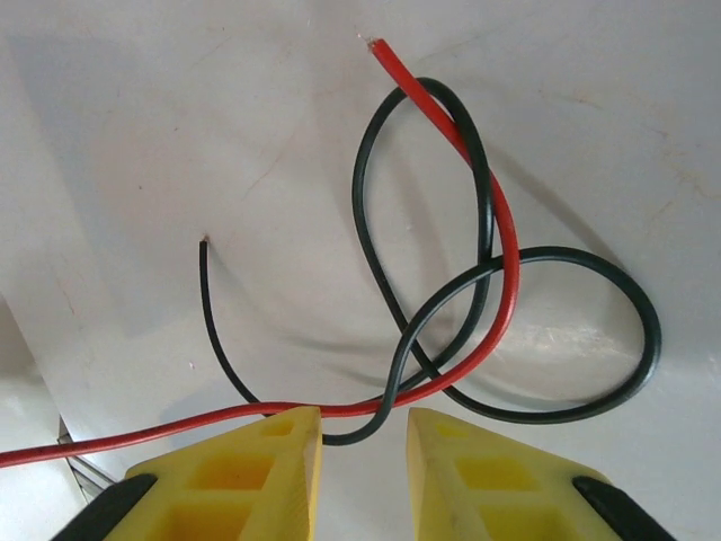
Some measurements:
What's the range from the camera to the spot at pixel (213, 287)? Answer: It's about 0.202 m away.
What's the range from the camera to the spot at pixel (670, 228)? Answer: It's about 0.087 m away.
What's the range from the camera to the spot at pixel (552, 392)? Answer: It's about 0.116 m away.
What's the range from the camera to the spot at pixel (238, 450)? Answer: It's about 0.072 m away.
What's the range from the camera to the spot at pixel (541, 281)? Answer: It's about 0.108 m away.
What's the range from the camera to the spot at pixel (509, 26)? Answer: It's about 0.093 m away.
Report the depth value at the spot at pixel (364, 188). Answer: It's about 0.130 m away.
